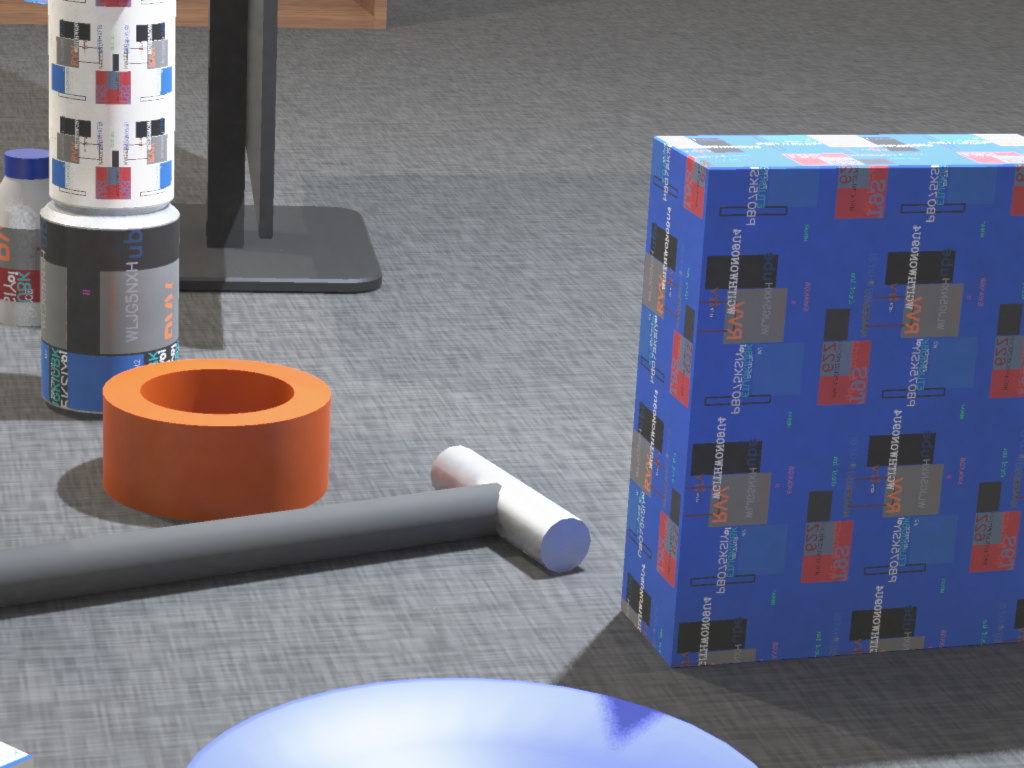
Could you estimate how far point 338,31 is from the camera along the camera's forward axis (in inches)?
104.01

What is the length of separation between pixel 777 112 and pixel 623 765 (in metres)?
1.494

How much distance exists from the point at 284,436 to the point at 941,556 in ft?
1.049

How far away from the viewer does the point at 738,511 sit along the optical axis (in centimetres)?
95.8

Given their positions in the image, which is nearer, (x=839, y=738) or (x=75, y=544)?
(x=839, y=738)

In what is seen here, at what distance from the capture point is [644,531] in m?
0.996

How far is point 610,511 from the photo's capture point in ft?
3.782

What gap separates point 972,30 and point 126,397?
1.999 metres

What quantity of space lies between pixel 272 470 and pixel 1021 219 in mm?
377

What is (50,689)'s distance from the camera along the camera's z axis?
92.1cm

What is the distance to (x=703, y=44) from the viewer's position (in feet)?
8.823

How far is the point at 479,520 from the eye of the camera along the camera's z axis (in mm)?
1092

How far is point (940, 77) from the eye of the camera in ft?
8.341

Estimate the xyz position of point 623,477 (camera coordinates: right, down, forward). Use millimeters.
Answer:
(58, 48, 1203)

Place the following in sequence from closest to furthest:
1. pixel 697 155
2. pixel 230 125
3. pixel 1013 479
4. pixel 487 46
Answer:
pixel 697 155
pixel 1013 479
pixel 230 125
pixel 487 46

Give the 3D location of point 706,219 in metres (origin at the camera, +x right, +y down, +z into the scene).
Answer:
(0.077, -0.065, 0.915)

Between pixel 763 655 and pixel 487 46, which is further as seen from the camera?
pixel 487 46

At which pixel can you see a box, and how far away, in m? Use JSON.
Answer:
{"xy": [829, 398], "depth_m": 0.955}
